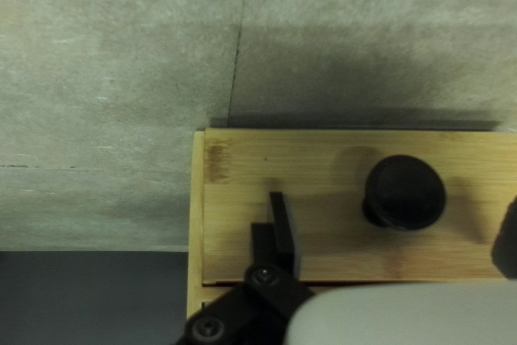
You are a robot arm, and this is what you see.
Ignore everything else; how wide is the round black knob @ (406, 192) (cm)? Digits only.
3.3
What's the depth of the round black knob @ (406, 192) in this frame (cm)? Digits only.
16.1
